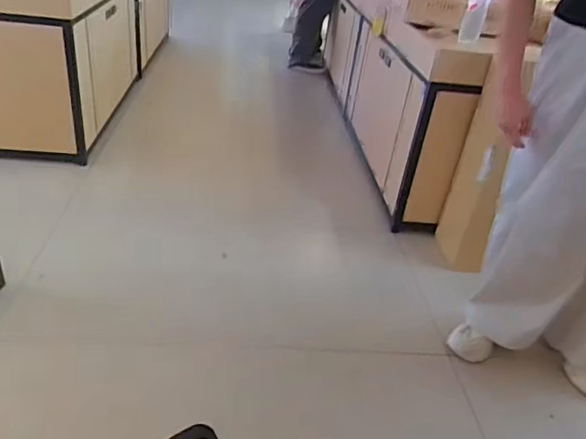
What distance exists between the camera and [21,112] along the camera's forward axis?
160.0 cm

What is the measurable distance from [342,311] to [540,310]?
57.5 cm

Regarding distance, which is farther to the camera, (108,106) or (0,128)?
(108,106)

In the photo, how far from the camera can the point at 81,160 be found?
1868 mm

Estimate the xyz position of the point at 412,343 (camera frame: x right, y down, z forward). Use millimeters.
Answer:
(328, 342, 1385)

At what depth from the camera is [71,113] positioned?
1.794 m

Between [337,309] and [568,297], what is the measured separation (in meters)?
0.656

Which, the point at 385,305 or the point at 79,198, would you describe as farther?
the point at 79,198

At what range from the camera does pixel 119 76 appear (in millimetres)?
2379

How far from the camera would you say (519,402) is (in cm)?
123.9

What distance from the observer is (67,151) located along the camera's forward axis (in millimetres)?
1798

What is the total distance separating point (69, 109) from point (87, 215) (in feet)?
1.273

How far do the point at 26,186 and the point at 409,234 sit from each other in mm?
1302

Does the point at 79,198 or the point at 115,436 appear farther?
the point at 79,198

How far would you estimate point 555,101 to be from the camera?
3.284ft

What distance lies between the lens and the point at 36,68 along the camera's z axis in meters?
1.603

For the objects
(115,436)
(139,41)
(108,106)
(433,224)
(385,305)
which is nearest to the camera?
(115,436)

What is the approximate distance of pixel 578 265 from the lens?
1.146 m

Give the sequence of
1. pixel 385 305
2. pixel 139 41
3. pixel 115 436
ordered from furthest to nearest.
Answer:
pixel 139 41 > pixel 385 305 > pixel 115 436

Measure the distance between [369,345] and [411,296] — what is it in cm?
19.3

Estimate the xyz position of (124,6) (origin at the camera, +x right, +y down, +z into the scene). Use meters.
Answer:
(-0.802, -1.014, 2.346)

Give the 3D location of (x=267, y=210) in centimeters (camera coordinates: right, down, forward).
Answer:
(-9.6, -3.4, 188.2)

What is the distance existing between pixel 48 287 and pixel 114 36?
1.340 meters
